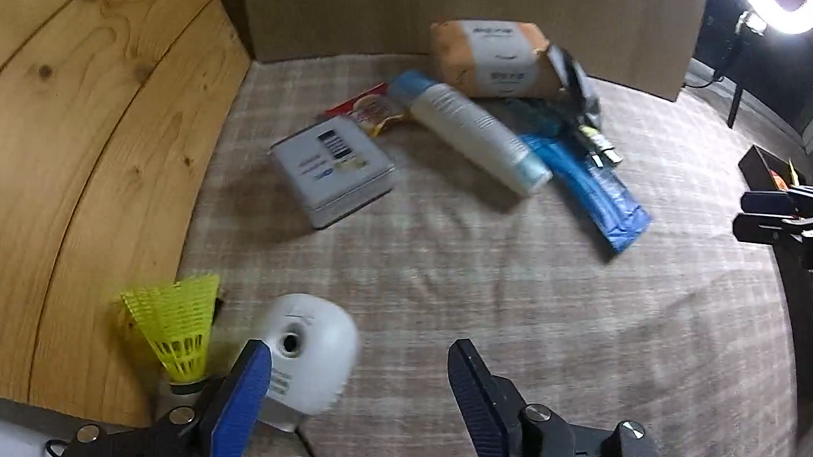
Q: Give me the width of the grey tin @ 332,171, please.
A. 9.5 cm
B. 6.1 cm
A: B. 6.1 cm
